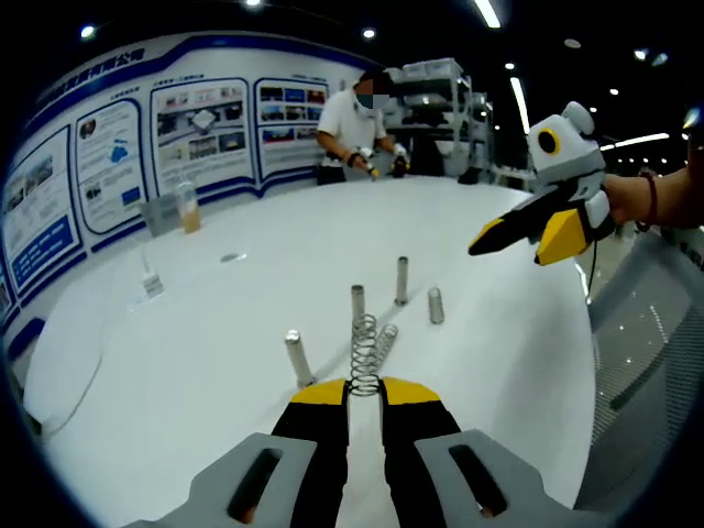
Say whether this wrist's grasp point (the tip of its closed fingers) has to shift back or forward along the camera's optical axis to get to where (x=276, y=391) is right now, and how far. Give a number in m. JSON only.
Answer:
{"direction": "forward", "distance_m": 0.056}

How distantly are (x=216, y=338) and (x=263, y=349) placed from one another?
0.222 feet

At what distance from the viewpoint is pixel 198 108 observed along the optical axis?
4.176 feet

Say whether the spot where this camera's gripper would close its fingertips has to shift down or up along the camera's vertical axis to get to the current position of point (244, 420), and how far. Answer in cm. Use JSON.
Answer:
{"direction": "down", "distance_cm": 6.2}

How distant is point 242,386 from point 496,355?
240 millimetres

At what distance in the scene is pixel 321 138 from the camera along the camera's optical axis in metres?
1.283

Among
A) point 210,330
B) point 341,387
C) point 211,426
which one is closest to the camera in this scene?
point 341,387

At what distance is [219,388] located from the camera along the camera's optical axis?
0.546 ft

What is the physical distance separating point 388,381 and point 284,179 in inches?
98.17

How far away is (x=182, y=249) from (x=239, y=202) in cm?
170.1

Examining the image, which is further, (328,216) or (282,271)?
(328,216)

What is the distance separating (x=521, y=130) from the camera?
11.818 feet

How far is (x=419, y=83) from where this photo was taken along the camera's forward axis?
5.981 ft

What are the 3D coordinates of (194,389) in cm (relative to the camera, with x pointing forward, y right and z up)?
(16.0, -15.6, -11.4)

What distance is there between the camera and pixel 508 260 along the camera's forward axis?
36.2 cm

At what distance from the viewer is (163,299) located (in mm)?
294

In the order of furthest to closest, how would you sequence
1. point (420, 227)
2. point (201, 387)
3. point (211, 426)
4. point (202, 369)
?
point (420, 227) > point (202, 369) > point (201, 387) > point (211, 426)

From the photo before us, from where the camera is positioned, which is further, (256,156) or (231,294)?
(256,156)

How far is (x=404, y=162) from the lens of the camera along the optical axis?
4.807 feet

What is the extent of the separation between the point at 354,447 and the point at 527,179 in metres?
5.779

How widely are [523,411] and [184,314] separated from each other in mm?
410

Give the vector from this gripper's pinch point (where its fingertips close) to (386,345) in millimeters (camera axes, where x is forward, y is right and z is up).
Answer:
(93, 23, -12)

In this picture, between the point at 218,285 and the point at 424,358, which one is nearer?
the point at 424,358

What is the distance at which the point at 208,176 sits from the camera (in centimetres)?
163.1

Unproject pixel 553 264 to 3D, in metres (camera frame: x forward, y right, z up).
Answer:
(0.339, 0.384, 0.010)

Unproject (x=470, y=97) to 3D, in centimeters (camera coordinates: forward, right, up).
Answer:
(204.8, 138.4, 213.0)

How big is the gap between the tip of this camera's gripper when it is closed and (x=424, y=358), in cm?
10.4
